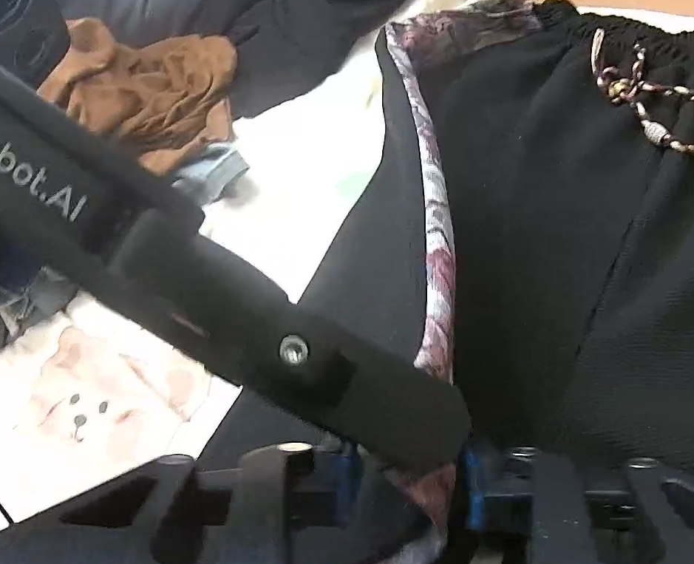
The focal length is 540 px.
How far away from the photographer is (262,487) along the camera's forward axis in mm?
83

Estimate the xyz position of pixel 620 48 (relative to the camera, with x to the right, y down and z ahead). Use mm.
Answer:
(197, -176, 342)

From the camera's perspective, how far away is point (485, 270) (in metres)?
0.29

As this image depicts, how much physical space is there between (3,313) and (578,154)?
570mm

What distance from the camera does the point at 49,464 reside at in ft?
1.24

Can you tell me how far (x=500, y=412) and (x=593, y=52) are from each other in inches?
10.95

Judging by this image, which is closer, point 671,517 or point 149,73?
point 671,517

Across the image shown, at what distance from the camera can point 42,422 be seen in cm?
41.2

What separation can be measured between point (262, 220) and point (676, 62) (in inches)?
13.51

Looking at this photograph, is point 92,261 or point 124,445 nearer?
point 92,261

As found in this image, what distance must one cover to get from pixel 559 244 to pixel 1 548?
27.8cm

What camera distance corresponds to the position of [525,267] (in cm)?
27.7

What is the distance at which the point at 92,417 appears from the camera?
0.39m

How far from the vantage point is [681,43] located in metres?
0.32

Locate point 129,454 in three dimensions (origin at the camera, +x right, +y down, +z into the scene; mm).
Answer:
(-153, 117, 346)

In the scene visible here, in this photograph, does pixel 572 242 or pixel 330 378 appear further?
pixel 572 242

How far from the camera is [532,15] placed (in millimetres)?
403
